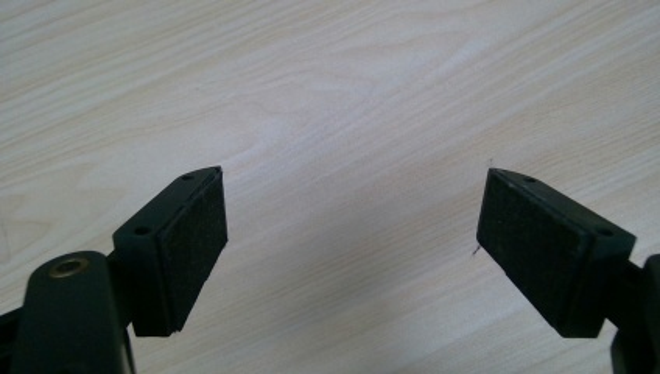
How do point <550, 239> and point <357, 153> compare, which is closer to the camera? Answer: point <550, 239>
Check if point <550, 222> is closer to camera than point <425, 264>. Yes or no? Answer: yes
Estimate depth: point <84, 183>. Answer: 17.9 centimetres
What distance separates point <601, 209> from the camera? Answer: 16.2 centimetres
